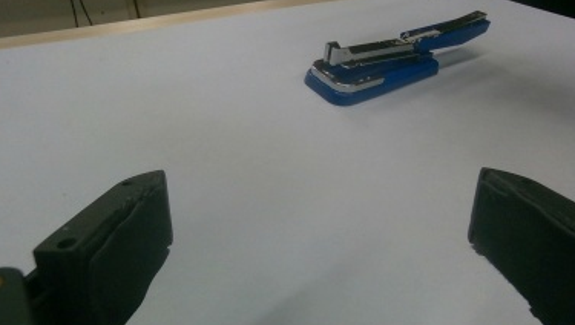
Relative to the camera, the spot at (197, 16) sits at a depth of 0.473 m.
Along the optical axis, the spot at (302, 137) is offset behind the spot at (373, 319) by 0.094 m.
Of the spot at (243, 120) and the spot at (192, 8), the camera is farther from the spot at (192, 8).
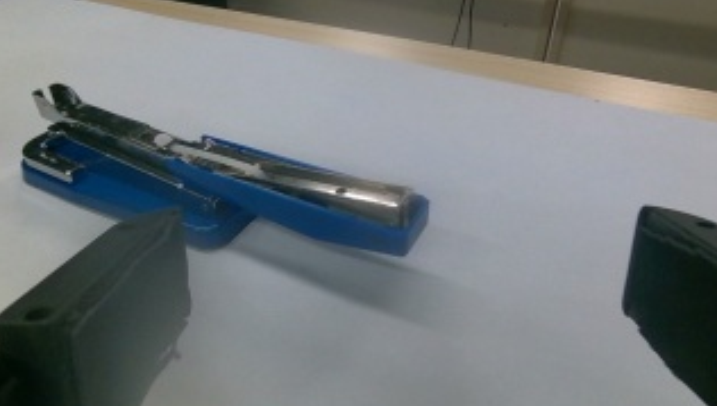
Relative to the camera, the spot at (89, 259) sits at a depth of 0.073 m.
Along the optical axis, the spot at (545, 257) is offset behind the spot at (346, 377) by 0.043 m.
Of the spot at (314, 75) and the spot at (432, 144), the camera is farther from the spot at (314, 75).
